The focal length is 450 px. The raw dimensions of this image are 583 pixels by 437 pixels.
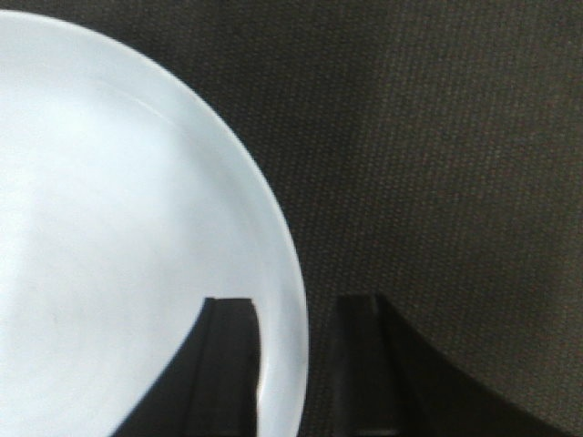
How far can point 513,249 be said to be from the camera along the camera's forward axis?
152mm

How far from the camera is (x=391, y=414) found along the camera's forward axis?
0.232 feet

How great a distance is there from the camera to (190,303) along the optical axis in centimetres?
14.2

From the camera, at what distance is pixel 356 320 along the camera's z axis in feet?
0.310

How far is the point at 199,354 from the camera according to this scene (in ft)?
0.274

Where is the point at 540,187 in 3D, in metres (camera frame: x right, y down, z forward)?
(0.083, -0.006, 0.152)

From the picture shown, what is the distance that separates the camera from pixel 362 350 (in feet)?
0.282

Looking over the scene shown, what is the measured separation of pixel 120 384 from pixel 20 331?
3.6 cm

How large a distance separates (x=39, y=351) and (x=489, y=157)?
15.9cm

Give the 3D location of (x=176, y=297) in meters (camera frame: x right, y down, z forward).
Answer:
(-0.036, 0.030, 0.142)

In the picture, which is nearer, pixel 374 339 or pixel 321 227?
pixel 374 339

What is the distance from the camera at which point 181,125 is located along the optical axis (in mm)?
138

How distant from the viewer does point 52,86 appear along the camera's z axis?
0.136 meters

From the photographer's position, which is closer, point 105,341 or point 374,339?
point 374,339

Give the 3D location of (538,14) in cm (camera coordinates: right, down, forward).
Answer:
(8.3, -6.3, 15.2)

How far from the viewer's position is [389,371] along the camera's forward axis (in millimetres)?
79

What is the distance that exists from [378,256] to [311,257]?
23 mm

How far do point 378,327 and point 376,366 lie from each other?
0.011 metres

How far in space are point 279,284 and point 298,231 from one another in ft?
0.076

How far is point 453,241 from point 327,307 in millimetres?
48
